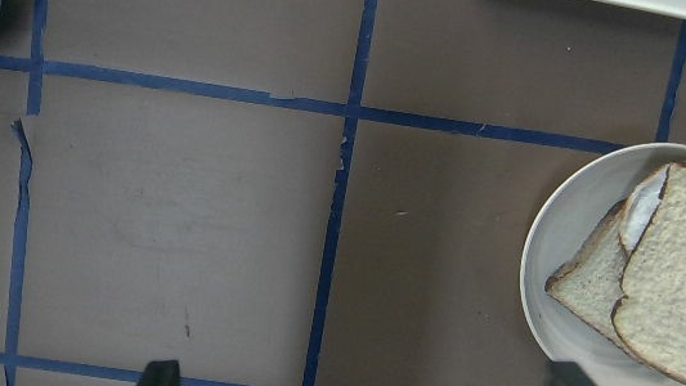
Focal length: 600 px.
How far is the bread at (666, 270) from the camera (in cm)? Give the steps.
Real size ≈ 14.7 cm
Edge pixels: (666, 180), (666, 373)
Size in the image = 373 - 180 = 193 px
Depth = focal length · real size / size in the image = 600 · 14.7 / 193 = 45.7 cm
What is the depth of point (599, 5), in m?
0.449
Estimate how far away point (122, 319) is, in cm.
47.8
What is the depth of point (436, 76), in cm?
45.5
